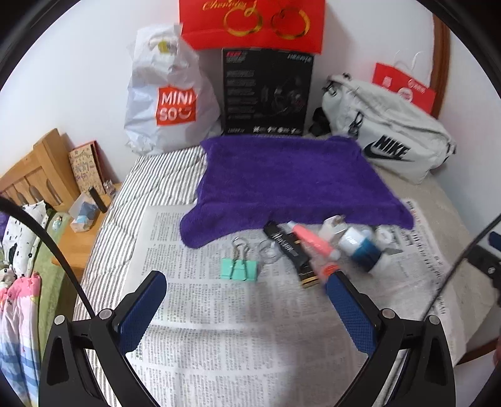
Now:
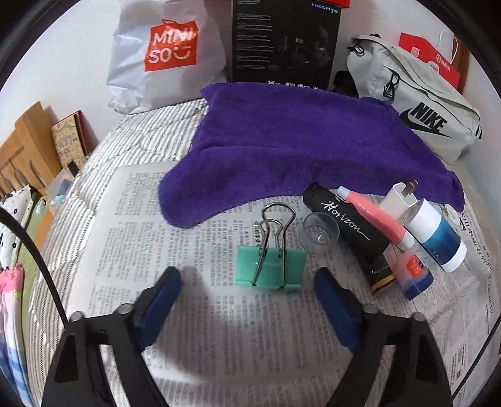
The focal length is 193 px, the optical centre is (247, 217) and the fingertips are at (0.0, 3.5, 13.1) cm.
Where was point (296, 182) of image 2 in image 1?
[259, 221]
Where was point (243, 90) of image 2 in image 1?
[232, 144]
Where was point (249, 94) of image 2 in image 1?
[236, 147]
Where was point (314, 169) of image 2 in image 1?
[269, 213]
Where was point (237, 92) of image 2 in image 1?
[227, 146]
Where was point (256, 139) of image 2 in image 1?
[239, 191]
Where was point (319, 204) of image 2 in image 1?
[270, 235]
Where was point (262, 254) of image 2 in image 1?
[233, 262]
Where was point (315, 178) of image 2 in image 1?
[271, 218]
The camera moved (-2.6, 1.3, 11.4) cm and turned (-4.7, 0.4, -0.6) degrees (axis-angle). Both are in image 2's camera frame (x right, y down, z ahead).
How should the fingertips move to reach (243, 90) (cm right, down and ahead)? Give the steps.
Match in image 1: (232, 144)
Lens distortion: too large to triangulate
Depth: about 25.6 cm
Right of the camera: about -0.6 cm
Down from the camera: about -20.0 cm
Offset = (right, down, depth) - fingertips = (-0.6, -20.0, 25.6) - (0.0, 3.5, 13.1) = (-0.6, -23.5, 12.5) cm
Between the fingers? no
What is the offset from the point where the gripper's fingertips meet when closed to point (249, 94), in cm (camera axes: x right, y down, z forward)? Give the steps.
Match in image 1: (236, 147)
Lens distortion: too large to triangulate
Depth: about 25.9 cm
Right of the camera: about 0.3 cm
Down from the camera: about -19.4 cm
Offset = (right, down, depth) - fingertips = (0.3, -19.4, 25.9) - (0.0, 3.5, 13.1) = (0.3, -22.9, 12.8) cm
Between the fingers? no
